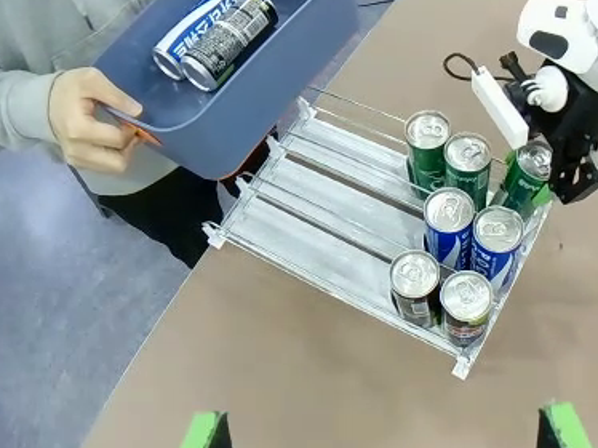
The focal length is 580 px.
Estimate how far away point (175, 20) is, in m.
0.595
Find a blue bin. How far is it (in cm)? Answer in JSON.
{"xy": [208, 132], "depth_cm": 50.8}
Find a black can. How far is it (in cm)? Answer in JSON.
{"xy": [218, 52], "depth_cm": 56.5}
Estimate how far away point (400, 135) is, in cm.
79.2
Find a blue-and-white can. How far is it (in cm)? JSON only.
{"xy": [499, 228], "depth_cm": 56.3}
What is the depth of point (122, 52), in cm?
55.8
